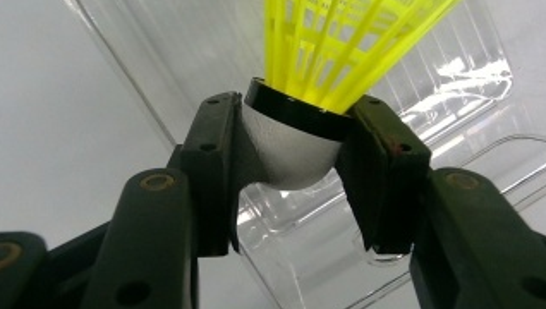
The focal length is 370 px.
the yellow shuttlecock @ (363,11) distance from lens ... 7 cm
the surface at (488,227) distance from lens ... 6 cm
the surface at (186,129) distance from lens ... 18 cm
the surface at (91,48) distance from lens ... 17 cm
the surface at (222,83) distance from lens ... 18 cm
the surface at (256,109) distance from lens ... 9 cm
